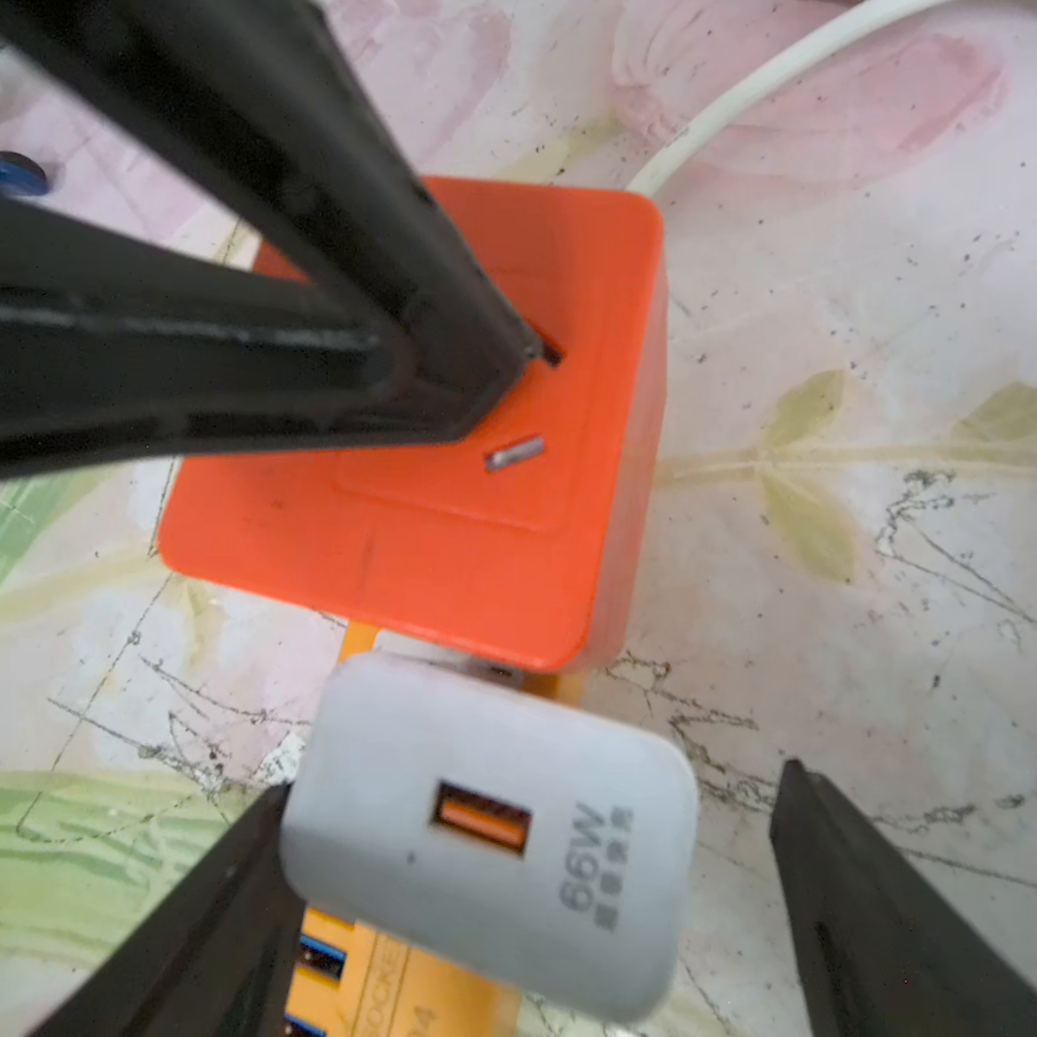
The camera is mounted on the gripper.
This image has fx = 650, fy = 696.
Looking at this picture, how long is the white plug at (491, 816)? Use a full sentence. The estimated length of the white plug at (491, 816) is 1.9 inches.
How far is the white plug at (491, 816) from where the picture was taken? Use a full sentence. The white plug at (491, 816) is at a depth of 3.2 inches.
